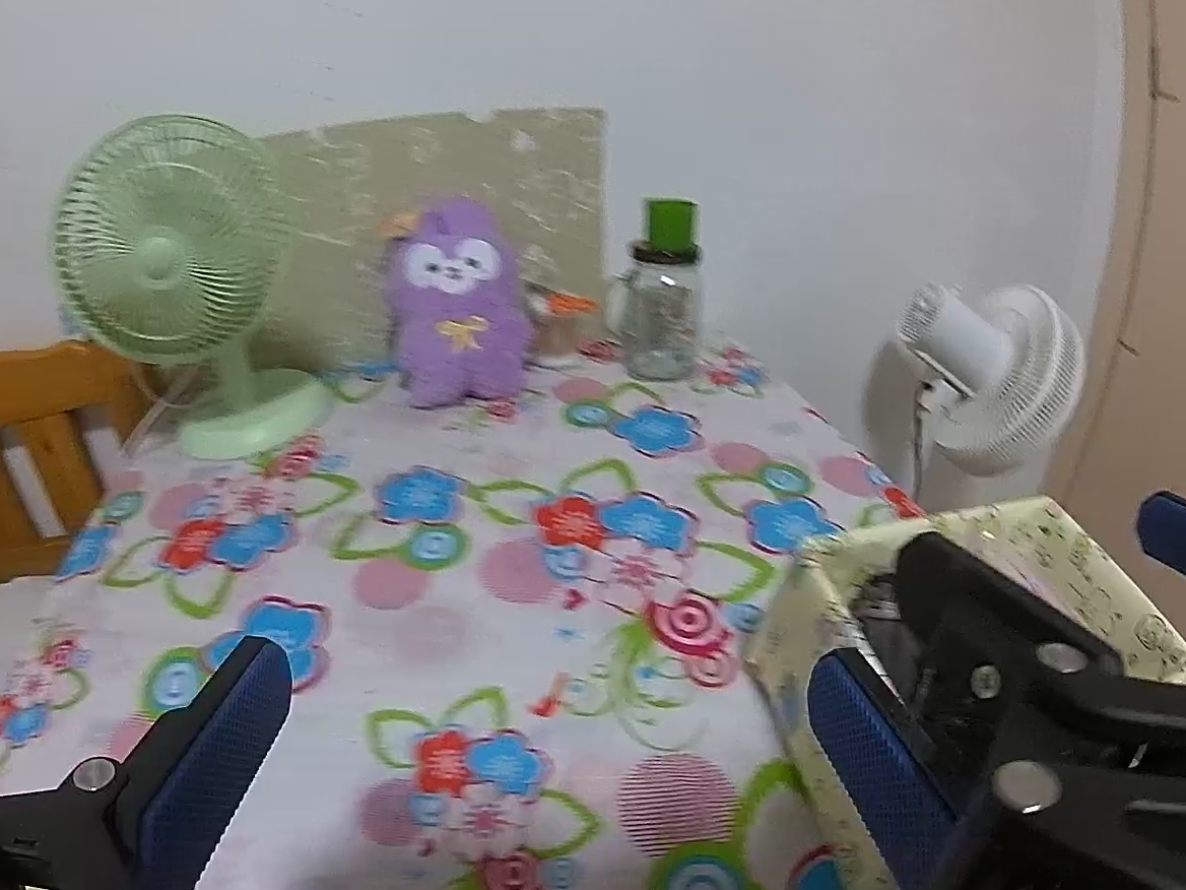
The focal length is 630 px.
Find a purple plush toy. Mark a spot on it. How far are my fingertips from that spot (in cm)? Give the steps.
Where the fingertips would meet: at (544, 626), depth ~ 13.1 cm
Purple plush toy: at (463, 338), depth ~ 59.1 cm
Ahead = object depth - fingertip depth = 59.1 - 13.1 = 46.0 cm
Right of the fingertips ~ -7.9 cm
Down from the fingertips ~ -15.5 cm
Distance = sqrt(ahead**2 + right**2 + down**2) = sqrt(46.0**2 + (-7.9)**2 + (-15.5)**2) = 49.2 cm
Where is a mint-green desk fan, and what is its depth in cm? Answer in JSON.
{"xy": [170, 224], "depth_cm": 39.0}
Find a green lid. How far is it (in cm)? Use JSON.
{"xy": [671, 219], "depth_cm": 57.1}
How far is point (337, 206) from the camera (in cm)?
62.2
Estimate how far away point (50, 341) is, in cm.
59.7
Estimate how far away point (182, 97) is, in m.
0.510
